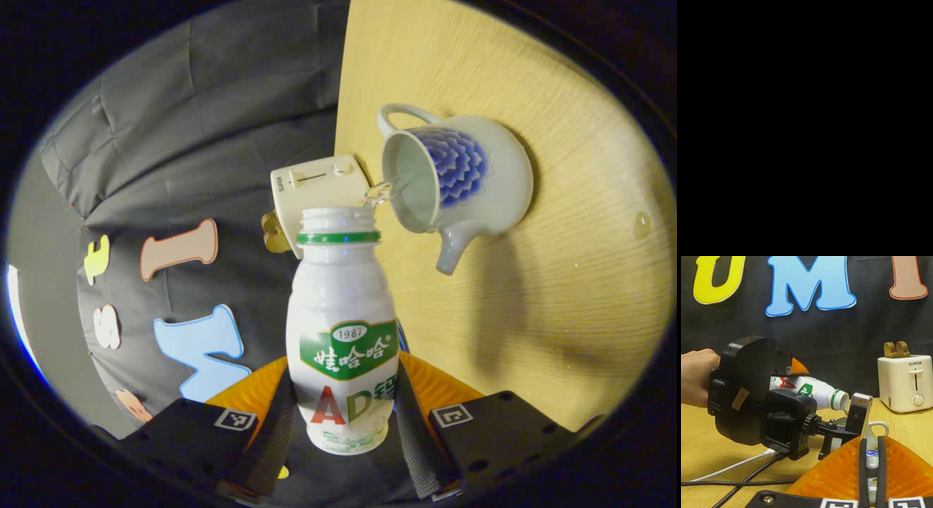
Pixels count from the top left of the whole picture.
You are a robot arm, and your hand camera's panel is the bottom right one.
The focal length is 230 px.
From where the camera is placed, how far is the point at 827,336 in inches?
31.68

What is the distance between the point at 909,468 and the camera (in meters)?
0.10

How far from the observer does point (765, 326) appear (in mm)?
854

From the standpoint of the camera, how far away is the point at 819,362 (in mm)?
834

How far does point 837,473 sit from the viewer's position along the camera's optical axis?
105 millimetres

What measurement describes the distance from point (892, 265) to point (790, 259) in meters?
0.42

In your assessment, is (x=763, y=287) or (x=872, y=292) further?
(x=763, y=287)

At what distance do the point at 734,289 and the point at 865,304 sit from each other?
55.4 centimetres

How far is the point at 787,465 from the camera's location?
342mm

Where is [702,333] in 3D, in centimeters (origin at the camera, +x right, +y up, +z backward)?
(-48.2, 21.4, -91.3)

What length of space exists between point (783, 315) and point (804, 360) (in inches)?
8.42

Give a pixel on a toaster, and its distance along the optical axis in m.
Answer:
[907, 385], 0.517 m

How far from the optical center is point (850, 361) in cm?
80.5

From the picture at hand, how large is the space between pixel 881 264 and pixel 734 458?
84.6 centimetres

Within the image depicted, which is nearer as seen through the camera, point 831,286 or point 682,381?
point 682,381

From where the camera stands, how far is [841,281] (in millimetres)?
752

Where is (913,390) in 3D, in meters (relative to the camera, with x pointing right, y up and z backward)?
(0.262, -0.032, -0.513)

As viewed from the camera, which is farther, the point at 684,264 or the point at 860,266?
the point at 684,264
